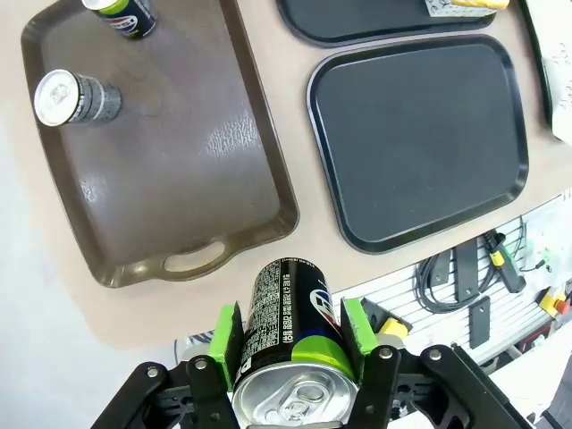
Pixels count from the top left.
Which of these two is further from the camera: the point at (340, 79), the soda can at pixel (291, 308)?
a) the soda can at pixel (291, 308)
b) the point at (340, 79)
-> b
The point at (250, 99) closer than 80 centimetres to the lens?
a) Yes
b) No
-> a
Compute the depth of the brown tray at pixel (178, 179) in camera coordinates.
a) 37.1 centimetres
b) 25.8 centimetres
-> a
